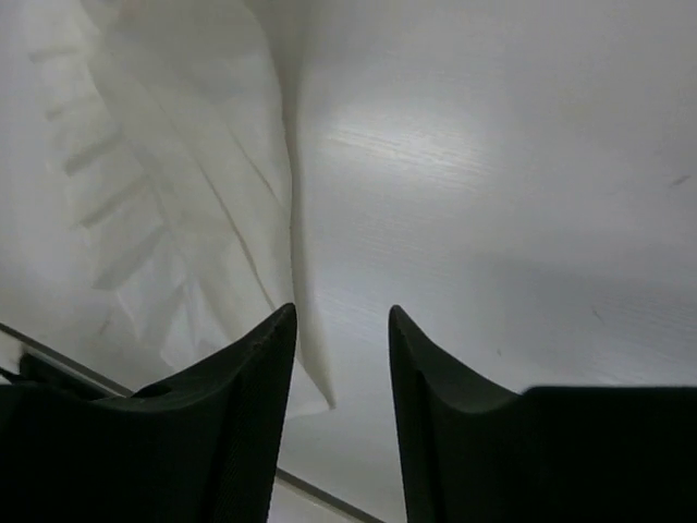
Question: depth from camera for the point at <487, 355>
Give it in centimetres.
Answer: 32.2 centimetres

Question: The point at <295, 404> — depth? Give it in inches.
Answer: 15.7 inches

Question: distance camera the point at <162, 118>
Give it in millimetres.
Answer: 392 millimetres

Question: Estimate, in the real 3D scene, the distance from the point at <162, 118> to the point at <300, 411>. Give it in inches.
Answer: 11.9 inches

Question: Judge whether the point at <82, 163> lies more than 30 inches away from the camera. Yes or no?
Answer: no

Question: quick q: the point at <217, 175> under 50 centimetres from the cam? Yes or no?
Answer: yes

